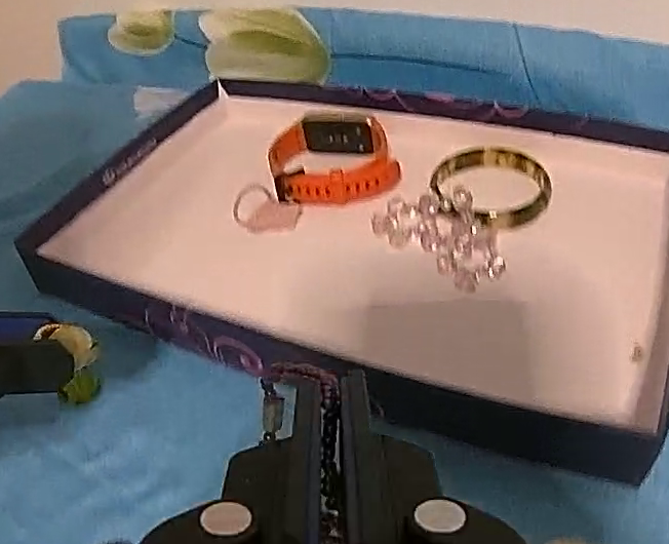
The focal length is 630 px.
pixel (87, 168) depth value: 387 millimeters
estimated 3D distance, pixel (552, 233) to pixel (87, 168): 289 millimeters
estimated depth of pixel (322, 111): 376 millimeters
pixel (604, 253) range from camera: 268 millimeters
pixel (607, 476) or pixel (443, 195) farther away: pixel (443, 195)
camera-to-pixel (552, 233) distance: 281 millimeters
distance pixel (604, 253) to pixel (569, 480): 118 millimeters
